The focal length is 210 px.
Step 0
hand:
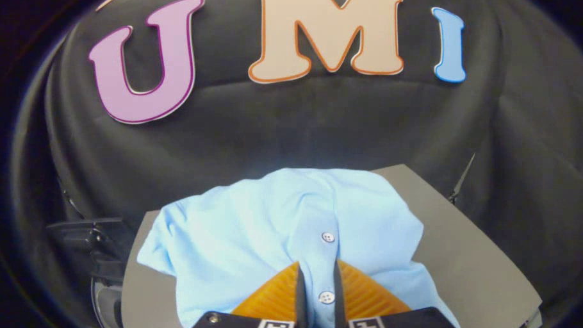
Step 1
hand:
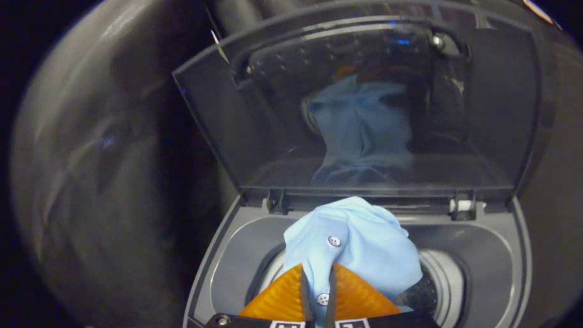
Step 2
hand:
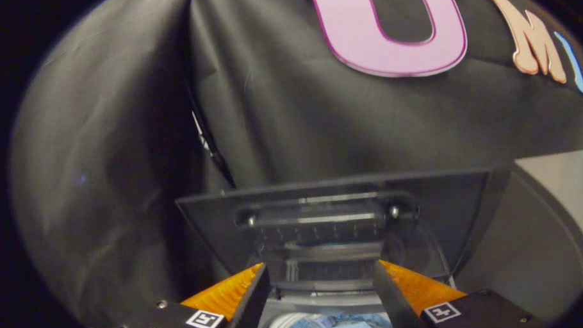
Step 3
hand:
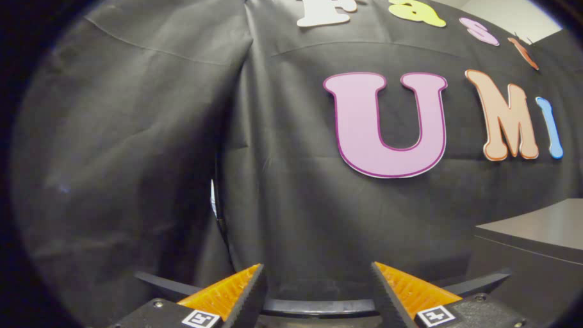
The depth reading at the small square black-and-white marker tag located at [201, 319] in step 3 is 6 centimeters.
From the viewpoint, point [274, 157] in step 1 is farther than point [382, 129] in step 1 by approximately 7 centimeters.
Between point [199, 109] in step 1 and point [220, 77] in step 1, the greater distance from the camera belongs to point [199, 109] in step 1.
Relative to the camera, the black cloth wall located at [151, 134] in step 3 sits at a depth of 27 centimeters.
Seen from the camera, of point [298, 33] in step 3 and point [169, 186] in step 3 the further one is point [298, 33] in step 3.
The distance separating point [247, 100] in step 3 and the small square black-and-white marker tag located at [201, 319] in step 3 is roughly 45 centimeters.
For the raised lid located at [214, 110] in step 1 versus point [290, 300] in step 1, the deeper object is the raised lid located at [214, 110] in step 1.
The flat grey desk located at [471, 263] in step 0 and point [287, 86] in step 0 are 38 centimeters apart.
